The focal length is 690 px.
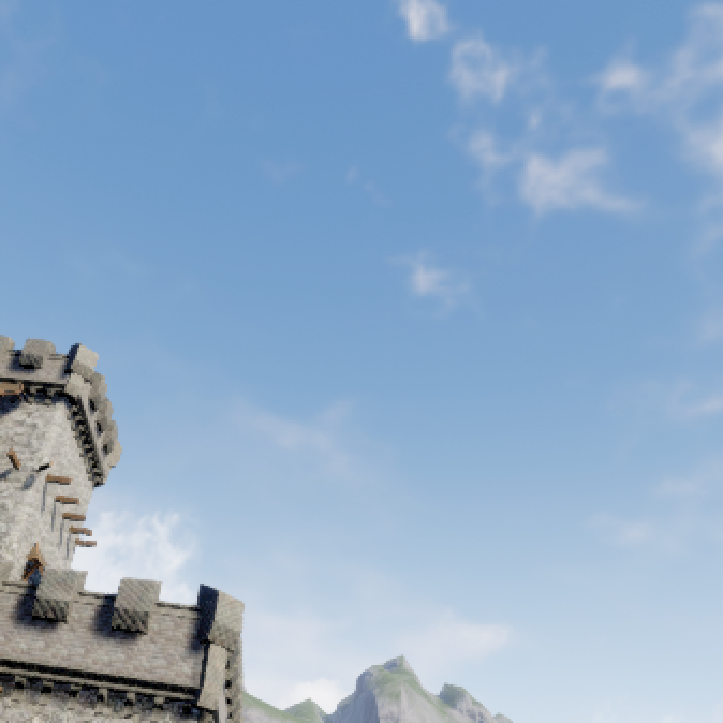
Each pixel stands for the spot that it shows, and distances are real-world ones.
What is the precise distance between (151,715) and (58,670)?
143 inches

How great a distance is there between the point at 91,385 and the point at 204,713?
2207 centimetres

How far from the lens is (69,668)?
22.4 meters

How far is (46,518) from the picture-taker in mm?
34648

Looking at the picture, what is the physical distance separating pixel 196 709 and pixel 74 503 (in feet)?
55.8

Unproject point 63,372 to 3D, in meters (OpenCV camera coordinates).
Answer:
(-17.09, 0.77, 36.75)

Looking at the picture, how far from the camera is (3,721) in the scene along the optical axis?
2135cm

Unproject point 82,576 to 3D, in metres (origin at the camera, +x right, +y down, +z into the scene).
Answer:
(-10.81, 8.40, 24.69)

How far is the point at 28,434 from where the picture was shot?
113 ft

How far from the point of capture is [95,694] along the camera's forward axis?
22464 mm

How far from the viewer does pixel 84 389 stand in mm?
37844

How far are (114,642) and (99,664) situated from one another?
0.87 m

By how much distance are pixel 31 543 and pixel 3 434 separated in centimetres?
613

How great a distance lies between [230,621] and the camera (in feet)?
80.2

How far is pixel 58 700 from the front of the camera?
2211 cm

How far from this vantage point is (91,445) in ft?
132

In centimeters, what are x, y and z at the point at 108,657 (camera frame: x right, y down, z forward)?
(-910, 1071, 2293)
